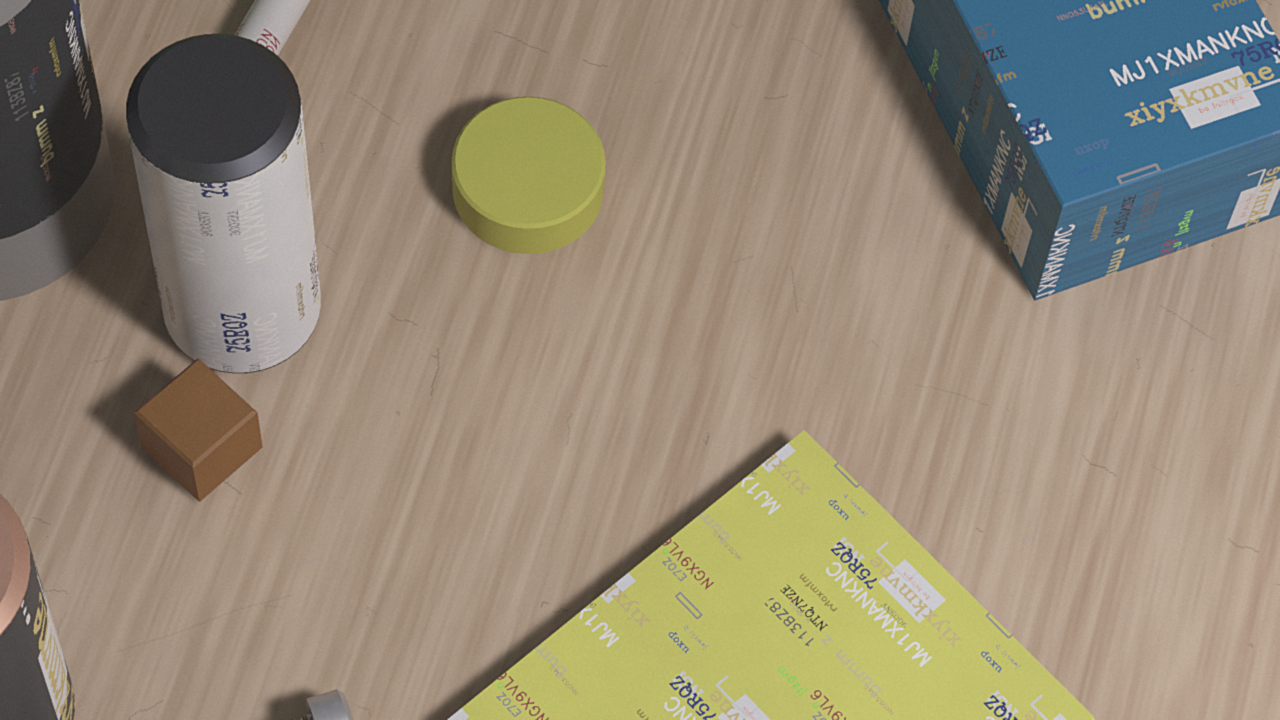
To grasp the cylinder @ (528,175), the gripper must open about 5 centimetres.
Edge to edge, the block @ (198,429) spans 4 centimetres.
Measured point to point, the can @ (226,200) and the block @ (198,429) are 10 centimetres apart.
